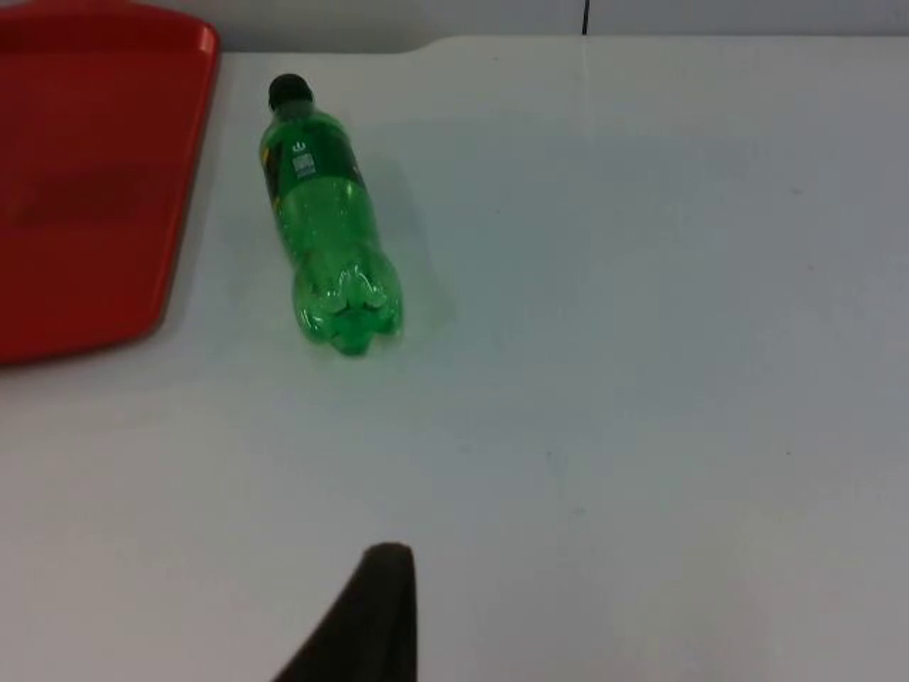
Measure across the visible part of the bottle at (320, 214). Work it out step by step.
Real size ≈ 5.7 cm
Edges: (278, 225), (370, 202)
Size in pixels = sqrt((370 - 278)^2 + (225 - 202)^2) = 95 px
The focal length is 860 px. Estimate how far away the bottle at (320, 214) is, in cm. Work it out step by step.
Distance from the camera = focal length * real size / size in pixels = 860 * 5.7 / 95 = 51.6 cm
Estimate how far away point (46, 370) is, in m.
0.500
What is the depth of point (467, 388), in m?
0.487
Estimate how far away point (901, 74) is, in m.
0.680
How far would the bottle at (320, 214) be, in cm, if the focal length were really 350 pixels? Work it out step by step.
Distance from the camera = focal length * real size / size in pixels = 350 * 5.7 / 95 = 21.0 cm
